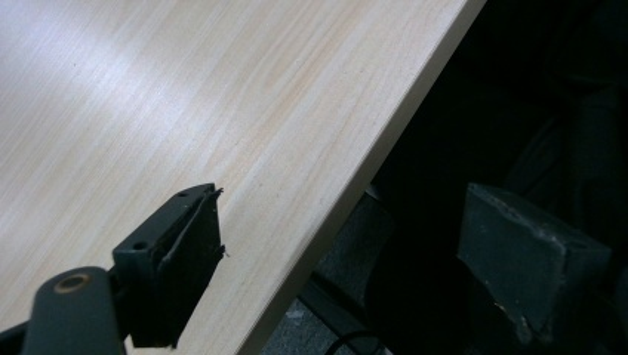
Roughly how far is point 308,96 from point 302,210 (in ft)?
0.173

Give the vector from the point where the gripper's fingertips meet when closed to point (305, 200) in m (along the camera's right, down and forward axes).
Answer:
(-0.013, 0.001, 0.014)

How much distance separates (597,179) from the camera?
16.5 centimetres

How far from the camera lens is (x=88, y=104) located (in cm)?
22.5

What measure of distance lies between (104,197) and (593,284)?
0.209 meters

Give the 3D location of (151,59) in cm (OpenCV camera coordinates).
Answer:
(-10.7, -7.8, 21.1)

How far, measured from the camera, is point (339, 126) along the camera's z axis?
0.132m

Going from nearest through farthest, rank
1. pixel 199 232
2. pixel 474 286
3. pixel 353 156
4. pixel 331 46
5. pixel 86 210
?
1. pixel 199 232
2. pixel 353 156
3. pixel 331 46
4. pixel 86 210
5. pixel 474 286

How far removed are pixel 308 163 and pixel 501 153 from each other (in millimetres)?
142

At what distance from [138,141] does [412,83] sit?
15.3 centimetres

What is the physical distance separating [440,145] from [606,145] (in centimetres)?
8.7

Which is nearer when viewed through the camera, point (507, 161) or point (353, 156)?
point (353, 156)

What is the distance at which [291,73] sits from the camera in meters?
0.154

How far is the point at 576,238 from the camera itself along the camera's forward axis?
62 millimetres

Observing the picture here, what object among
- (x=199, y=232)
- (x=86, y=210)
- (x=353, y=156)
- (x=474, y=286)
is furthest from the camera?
(x=474, y=286)

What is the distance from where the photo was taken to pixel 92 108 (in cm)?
22.1

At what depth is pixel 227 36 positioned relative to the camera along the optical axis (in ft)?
0.610

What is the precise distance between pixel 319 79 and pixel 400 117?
42 millimetres

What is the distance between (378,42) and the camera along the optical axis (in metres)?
0.139

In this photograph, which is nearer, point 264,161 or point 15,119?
point 264,161

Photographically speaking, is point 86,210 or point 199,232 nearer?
point 199,232

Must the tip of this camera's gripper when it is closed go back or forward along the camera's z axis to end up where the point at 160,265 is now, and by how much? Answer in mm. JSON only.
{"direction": "back", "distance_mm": 48}

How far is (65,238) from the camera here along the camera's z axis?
182 mm

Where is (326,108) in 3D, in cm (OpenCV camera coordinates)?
(0.5, -3.0, 13.8)

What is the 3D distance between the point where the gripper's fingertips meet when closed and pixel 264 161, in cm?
4.5

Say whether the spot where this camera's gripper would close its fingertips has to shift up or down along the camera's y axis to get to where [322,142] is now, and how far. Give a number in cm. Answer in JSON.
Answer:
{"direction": "up", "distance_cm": 2.2}

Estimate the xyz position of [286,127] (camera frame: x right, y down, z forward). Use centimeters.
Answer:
(-1.2, -2.2, 14.4)
